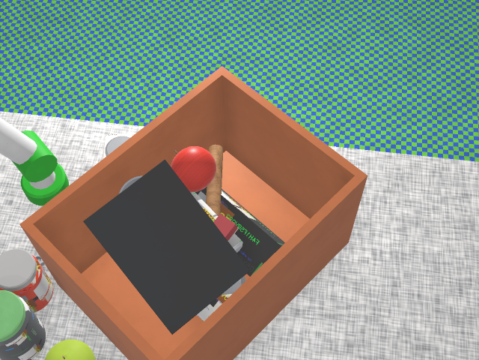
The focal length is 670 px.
camera range to the jar near (25, 278): 39.9 in
depth at the box near (167, 246): 33.8 in
real distance the box near (167, 246) to point (157, 346): 10.8 in
point (157, 346) z distance from camera: 41.8 in
point (236, 205) z distance from camera: 43.7 in
point (244, 12) depth (from camera): 94.5 in
Euclidean distance the jar near (25, 278) to point (453, 15): 74.7 in
